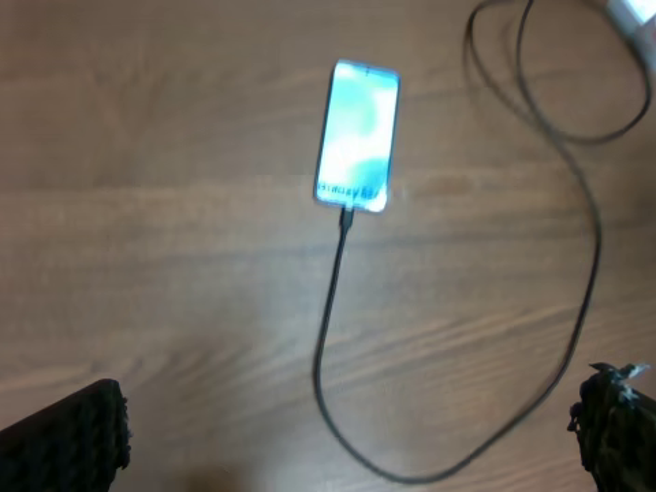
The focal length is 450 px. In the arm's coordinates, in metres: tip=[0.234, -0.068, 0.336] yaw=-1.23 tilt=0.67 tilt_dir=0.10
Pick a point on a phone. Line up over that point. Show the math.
Phone: pixel (353, 178)
Going straight down, the gripper lands at: (268, 348)
Gap right in the picture ≈ 0.079 m
Gap up in the picture ≈ 0.174 m
Picture right, in the arm's axes = (cos(yaw), sin(yaw)) = (cos(-1.23), sin(-1.23)) = (0.334, -0.942)
Picture up, in the arm's axes = (-sin(yaw), cos(yaw)) = (0.942, 0.334)
Move = gap right × picture right + gap up × picture up = 0.079 × (0.334, -0.942) + 0.174 × (0.942, 0.334) = (0.190, -0.016) m
New position = tip + move = (0.234, -0.068) + (0.190, -0.016) = (0.424, -0.084) m
Distance to move = √(0.190² + (-0.016)²) = 0.191 m
Lined up to begin with (within 0.02 m)? 0.191 ≥ 0.02, so no
